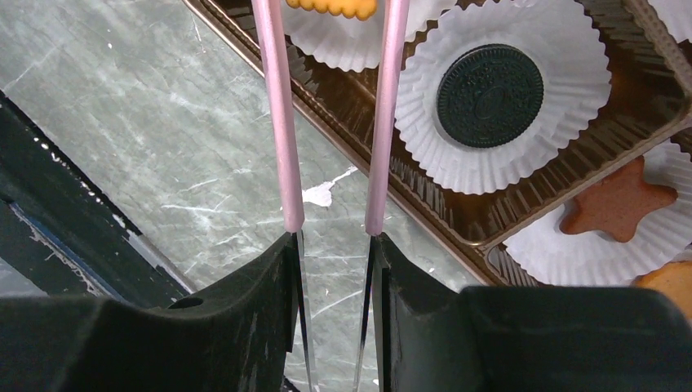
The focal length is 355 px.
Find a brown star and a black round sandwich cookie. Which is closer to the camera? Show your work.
Brown star: pixel (620, 204), depth ≈ 17.6 cm
Black round sandwich cookie: pixel (489, 84), depth ≈ 15.4 cm
Comparison: 15.4 < 17.6
Answer: black round sandwich cookie
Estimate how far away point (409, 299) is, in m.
0.08
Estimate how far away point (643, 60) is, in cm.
12.4
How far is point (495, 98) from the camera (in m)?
0.16
